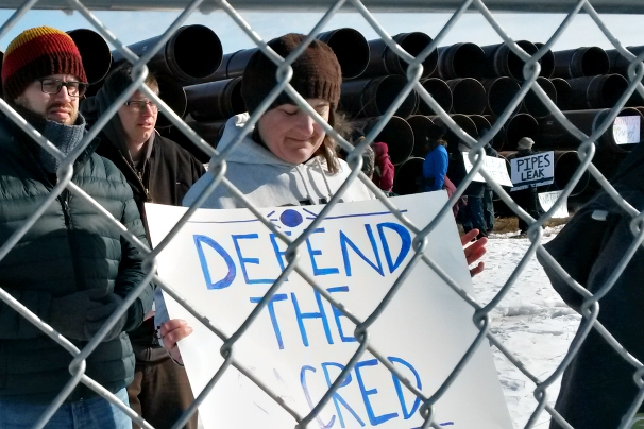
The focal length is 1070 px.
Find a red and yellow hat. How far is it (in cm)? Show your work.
Position in the image: (38, 58)
Opposite edges: (1, 73), (75, 46)
Size in the image = √((75 − 1)² + (73 − 46)²) = 79 px
Real size ≈ 18.1 cm
Depth = focal length × real size ÷ size in the image = 1070 × 18.1 ÷ 79 = 245.2 cm
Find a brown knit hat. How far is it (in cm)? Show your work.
Position in the image: (304, 73)
Opposite edges: (241, 80), (340, 67)
Size in the image = √((340 − 241)² + (80 − 67)²) = 100 px
Real size ≈ 21.9 cm
Depth = focal length × real size ÷ size in the image = 1070 × 21.9 ÷ 100 = 234.3 cm
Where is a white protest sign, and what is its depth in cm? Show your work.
Position in the image: (327, 338)
Opposite edges: (158, 261), (509, 417)
Size in the image = √((509 − 158)² + (417 − 261)²) = 384 px
Real size ≈ 66.7 cm
Depth = focal length × real size ÷ size in the image = 1070 × 66.7 ÷ 384 = 185.9 cm
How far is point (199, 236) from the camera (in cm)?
188.9
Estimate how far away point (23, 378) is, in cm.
238.8
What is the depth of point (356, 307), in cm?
183.9
